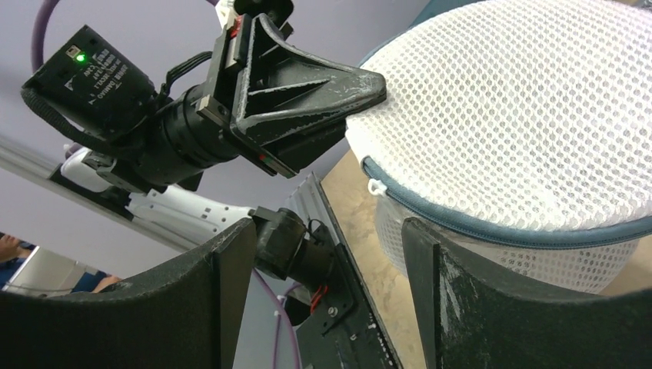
Depth estimate for pixel (173, 159), please. Report lengths in m. No need to be exact.
=> Somewhere near 0.25 meters.
Say the depth of pixel (605, 227). Report lengths in m. No need to be exact.
=> It's about 0.11 meters away.
Say whether pixel (224, 272) is located less than 0.16 meters from the camera that shot this.
=> Yep.
what is distance between pixel (173, 159) and pixel (46, 118)
Report lengths in m. No need to be exact.
=> Somewhere around 0.08 meters.
Depth of pixel (46, 118) from the viewer, in m? No need to be exact.
=> Its depth is about 0.21 meters.
Please determine how far apart pixel (27, 94) and pixel (59, 154) are. Report lengths in m. No need to be exact.
=> roughly 0.54 meters
Tell me which of pixel (27, 94) and pixel (59, 154) is more distant from the lens.
=> pixel (59, 154)
Tell me the distance between the camera and pixel (348, 133). Report lengths in m. No need to be exact.
=> About 0.17 meters from the camera.
